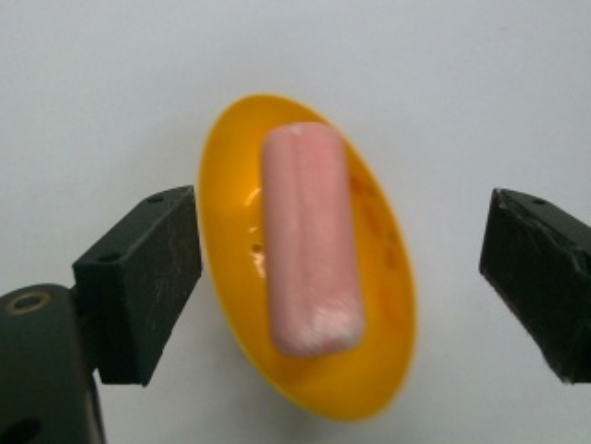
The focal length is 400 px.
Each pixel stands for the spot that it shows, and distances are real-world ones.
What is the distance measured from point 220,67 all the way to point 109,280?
0.620 feet

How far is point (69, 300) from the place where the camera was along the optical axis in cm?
7.1

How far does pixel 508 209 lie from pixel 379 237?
70mm

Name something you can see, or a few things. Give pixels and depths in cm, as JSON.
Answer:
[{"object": "yellow-orange oval dish", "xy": [381, 278], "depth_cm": 15.5}]

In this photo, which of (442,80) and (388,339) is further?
(442,80)

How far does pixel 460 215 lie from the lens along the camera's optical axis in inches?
8.60

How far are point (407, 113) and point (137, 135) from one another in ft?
0.499

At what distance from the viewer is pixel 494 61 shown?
0.254 meters

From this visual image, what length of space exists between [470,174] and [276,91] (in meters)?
0.122

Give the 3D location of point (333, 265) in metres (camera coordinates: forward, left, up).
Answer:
(0.125, -0.012, -0.014)

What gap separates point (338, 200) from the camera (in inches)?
5.24

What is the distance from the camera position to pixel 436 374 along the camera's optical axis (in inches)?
7.55

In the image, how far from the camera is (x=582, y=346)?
0.072m

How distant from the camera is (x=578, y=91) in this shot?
252 millimetres

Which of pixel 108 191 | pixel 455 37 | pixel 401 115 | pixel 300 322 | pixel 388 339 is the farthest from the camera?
pixel 455 37

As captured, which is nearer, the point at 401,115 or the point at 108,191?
the point at 108,191

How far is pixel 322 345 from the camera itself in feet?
0.396

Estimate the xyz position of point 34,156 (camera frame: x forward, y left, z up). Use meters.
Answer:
(0.206, 0.130, 0.033)
